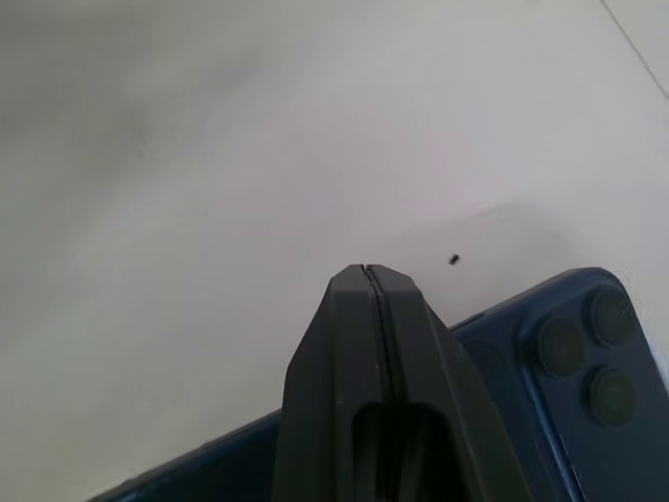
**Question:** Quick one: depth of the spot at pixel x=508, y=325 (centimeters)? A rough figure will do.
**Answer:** Roughly 11 cm from the viewpoint.

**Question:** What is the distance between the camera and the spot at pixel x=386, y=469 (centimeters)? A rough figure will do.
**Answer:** Somewhere near 6 cm.

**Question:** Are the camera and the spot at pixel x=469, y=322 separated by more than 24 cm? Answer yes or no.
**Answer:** no

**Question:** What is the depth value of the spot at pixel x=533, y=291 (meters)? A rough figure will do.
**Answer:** 0.12 m or so.

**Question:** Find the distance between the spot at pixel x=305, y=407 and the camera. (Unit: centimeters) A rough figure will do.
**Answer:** 6 cm.

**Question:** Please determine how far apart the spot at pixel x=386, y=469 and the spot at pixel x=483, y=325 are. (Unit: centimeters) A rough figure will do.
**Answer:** Straight line: 6 cm.

